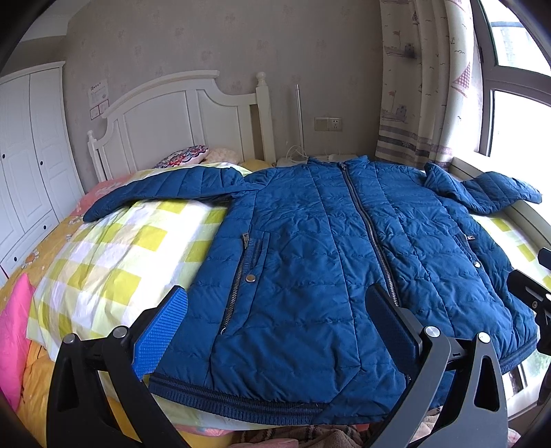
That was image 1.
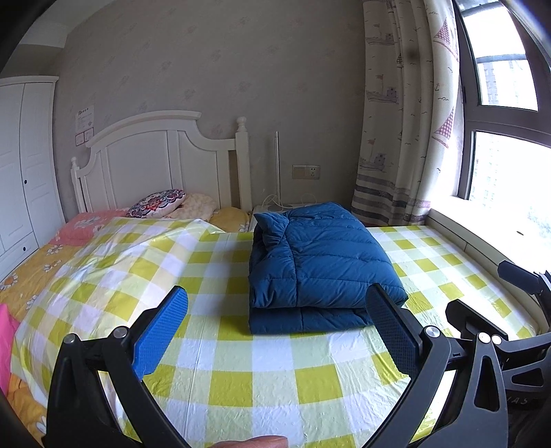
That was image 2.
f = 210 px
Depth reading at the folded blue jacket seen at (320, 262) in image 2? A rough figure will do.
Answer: approximately 0.31 metres
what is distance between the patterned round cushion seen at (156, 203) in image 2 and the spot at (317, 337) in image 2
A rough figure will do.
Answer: approximately 1.01 metres
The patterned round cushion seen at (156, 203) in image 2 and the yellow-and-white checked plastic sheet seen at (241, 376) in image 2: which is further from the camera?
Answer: the patterned round cushion
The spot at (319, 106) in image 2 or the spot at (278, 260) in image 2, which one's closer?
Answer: the spot at (278, 260) in image 2
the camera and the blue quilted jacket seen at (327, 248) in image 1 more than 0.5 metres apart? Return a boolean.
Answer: false
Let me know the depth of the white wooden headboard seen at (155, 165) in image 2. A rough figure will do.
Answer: approximately 1.18 metres
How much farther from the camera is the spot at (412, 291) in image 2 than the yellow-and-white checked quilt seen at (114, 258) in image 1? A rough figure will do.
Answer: 0.09 metres
